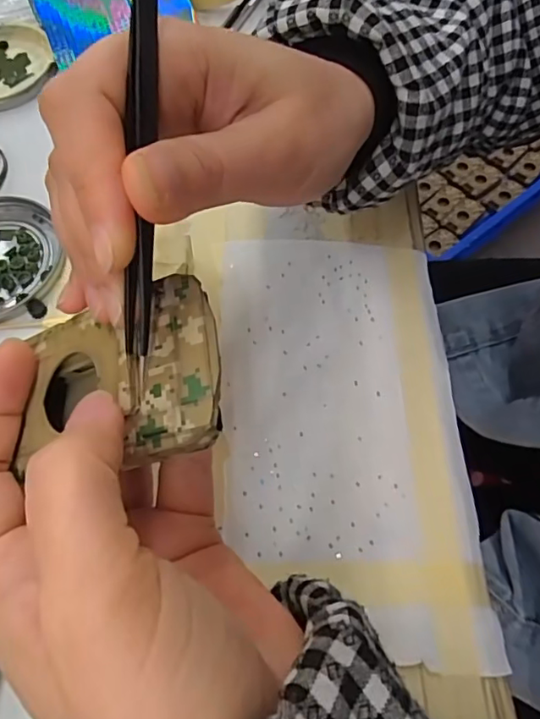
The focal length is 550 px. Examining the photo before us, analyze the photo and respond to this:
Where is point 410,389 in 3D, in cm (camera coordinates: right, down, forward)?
(6.4, 1.2, 25.9)

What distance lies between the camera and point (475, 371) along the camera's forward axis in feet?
1.448

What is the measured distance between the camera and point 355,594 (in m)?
0.226

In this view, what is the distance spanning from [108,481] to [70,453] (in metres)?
0.010

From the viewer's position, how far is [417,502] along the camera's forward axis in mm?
240

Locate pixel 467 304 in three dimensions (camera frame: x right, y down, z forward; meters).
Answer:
(0.161, -0.048, 0.450)

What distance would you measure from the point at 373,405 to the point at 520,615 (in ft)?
0.610

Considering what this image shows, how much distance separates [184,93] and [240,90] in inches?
0.69

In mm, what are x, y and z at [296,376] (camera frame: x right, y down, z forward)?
(12, 7, 262)

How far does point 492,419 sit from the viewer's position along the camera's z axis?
1.281 feet

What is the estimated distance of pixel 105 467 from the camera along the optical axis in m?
0.128

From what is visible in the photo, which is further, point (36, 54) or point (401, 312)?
point (36, 54)

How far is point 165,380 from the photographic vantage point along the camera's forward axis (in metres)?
0.153

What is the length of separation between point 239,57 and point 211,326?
8.0 centimetres

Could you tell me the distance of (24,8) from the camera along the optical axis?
1.239 ft

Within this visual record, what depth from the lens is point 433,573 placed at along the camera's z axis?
0.230 m

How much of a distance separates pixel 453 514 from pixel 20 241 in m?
0.258

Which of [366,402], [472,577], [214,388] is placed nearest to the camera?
[214,388]

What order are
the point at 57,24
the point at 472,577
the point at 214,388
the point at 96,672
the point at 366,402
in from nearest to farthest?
1. the point at 96,672
2. the point at 214,388
3. the point at 472,577
4. the point at 366,402
5. the point at 57,24

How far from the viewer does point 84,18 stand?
13.56 inches

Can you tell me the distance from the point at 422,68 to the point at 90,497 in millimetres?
196

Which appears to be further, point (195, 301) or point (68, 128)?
point (195, 301)

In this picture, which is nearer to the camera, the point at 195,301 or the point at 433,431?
the point at 195,301
